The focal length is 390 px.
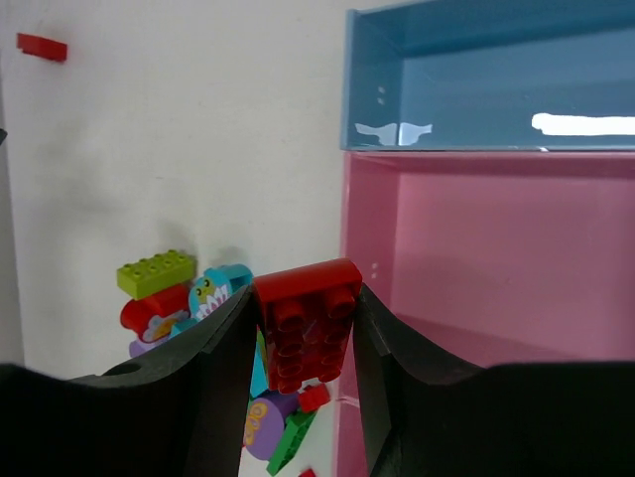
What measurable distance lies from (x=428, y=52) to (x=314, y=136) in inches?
4.13

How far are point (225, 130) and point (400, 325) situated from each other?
0.313m

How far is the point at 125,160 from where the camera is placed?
0.456 m

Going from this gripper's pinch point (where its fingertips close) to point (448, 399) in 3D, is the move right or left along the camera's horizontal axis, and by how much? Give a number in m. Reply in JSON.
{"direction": "right", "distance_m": 0.019}

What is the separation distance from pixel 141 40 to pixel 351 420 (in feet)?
1.397

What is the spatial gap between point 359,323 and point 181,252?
33.1 centimetres

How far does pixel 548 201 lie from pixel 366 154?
0.368ft

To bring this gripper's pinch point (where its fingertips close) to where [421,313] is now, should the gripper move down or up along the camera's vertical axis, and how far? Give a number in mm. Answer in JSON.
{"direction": "down", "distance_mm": 32}

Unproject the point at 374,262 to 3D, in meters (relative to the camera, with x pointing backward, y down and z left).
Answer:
(-0.258, 0.014, -0.036)

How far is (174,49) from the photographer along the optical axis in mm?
390

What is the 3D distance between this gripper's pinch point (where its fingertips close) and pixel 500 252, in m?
0.154

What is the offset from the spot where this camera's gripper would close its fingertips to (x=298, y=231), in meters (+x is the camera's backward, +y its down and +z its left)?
(-0.184, -0.028, 0.013)

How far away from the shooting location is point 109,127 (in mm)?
466

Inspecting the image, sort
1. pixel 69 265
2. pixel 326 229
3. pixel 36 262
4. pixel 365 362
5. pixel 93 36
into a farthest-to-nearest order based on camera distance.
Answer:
pixel 36 262
pixel 69 265
pixel 93 36
pixel 326 229
pixel 365 362

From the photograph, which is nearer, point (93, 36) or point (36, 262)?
point (93, 36)

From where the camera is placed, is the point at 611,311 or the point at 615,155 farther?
the point at 611,311

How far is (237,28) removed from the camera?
343 millimetres

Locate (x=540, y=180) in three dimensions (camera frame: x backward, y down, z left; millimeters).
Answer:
(-229, -36, -130)

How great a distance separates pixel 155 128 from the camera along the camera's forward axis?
1.379 ft

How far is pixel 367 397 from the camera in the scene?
0.300 ft

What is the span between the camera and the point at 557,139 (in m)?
0.223

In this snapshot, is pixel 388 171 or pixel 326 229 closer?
pixel 388 171

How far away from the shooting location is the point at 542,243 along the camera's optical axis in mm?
233

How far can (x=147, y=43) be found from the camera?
41.1 cm

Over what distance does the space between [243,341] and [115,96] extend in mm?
450

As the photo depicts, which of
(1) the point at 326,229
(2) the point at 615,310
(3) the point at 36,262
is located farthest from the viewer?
(3) the point at 36,262

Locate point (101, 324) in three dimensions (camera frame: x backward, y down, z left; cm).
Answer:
(-52.8, 11.3, 29.6)
